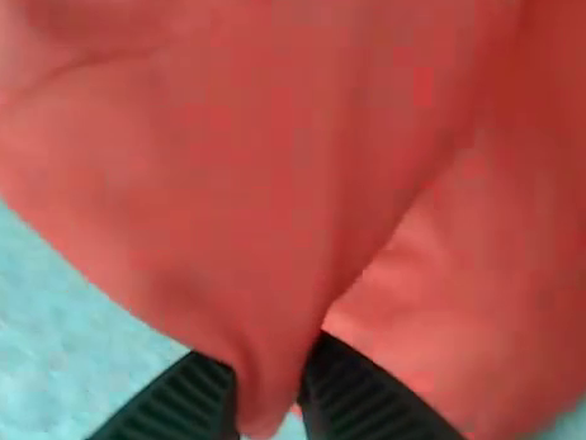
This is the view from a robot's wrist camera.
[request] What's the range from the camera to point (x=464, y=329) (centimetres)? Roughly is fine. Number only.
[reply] 20
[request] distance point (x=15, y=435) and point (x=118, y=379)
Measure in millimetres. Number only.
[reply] 57
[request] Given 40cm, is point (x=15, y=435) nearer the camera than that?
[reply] Yes.
